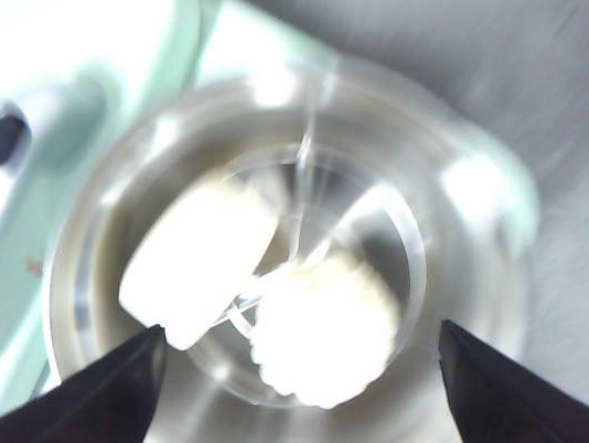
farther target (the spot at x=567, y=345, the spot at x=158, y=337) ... spot at x=567, y=345
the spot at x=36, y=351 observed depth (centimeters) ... 24.1
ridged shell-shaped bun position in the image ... x=324, y=329
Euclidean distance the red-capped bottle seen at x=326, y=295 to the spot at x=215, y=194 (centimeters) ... not in the image
